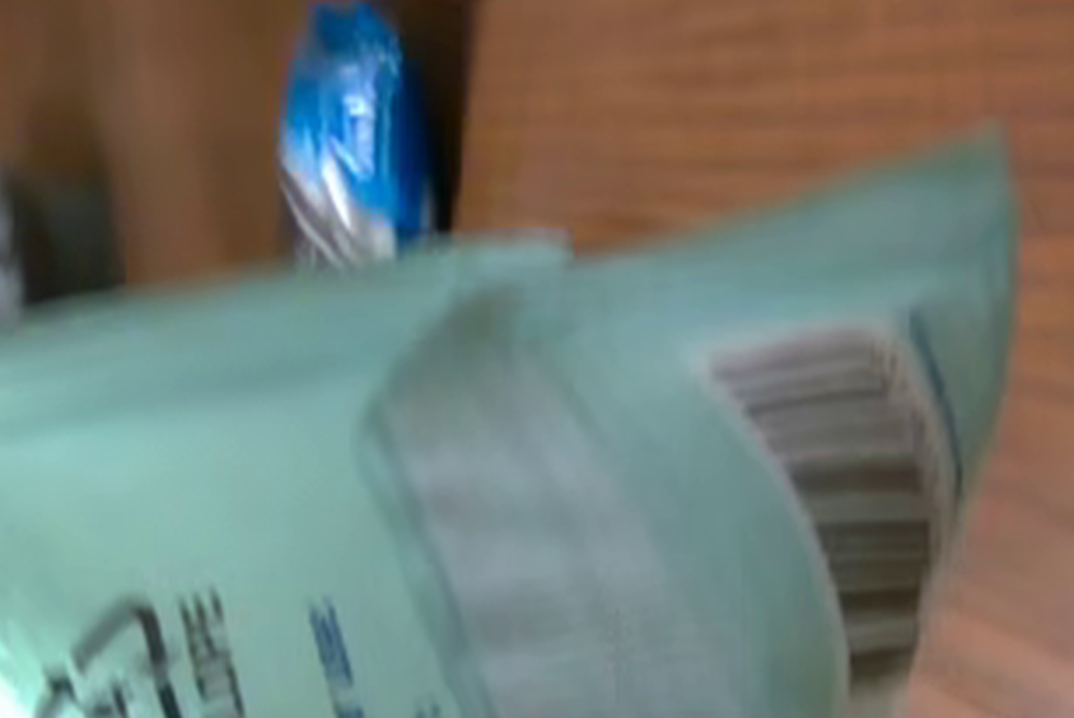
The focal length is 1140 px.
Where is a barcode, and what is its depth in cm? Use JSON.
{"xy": [827, 394], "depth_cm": 7.6}
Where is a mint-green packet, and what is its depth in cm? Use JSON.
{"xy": [407, 562], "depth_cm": 6.8}
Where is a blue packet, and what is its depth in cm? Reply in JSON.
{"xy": [351, 124], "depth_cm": 24.4}
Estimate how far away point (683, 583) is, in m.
0.07
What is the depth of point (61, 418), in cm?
7.3
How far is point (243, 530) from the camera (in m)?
0.07
